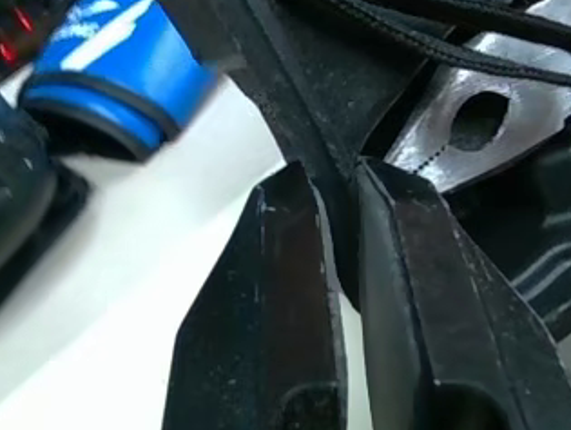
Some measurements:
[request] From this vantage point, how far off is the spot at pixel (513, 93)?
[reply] 116 millimeters
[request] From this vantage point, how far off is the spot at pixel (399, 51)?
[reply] 113 millimeters
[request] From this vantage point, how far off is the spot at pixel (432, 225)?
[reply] 79 millimeters
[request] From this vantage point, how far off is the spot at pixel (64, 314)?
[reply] 247 millimeters
